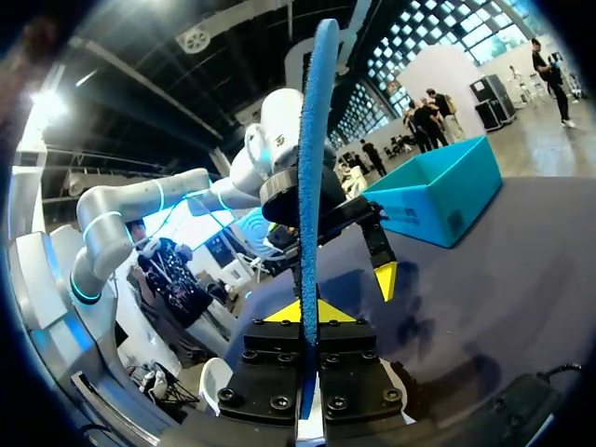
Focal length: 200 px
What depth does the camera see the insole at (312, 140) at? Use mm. 62
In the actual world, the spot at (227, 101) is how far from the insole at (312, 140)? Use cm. 616.2
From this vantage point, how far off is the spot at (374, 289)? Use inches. 15.3
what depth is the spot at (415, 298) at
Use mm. 288
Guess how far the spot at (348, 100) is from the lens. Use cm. 658.9
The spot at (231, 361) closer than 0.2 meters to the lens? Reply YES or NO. NO
